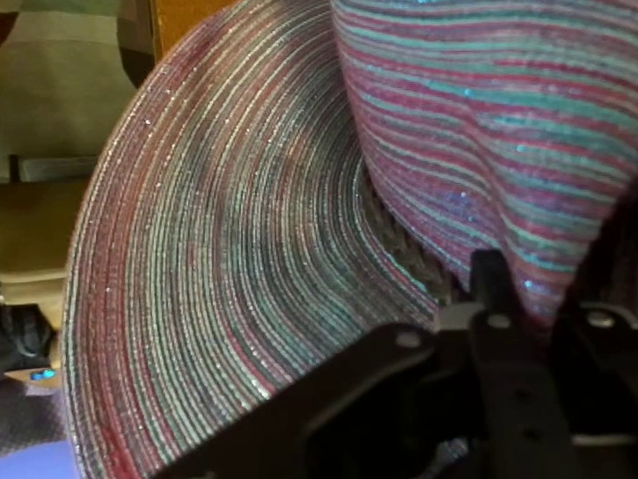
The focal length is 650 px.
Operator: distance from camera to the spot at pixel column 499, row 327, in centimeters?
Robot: 12.2 centimeters
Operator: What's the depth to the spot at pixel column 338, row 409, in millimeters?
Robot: 100 millimeters
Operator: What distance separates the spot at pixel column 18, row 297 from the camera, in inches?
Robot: 108.3 inches
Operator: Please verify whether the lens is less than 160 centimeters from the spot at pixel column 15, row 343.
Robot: no
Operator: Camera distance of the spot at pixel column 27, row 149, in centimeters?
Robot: 286.7 centimeters
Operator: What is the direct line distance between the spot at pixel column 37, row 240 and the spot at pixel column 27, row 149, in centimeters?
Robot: 49.9 centimeters
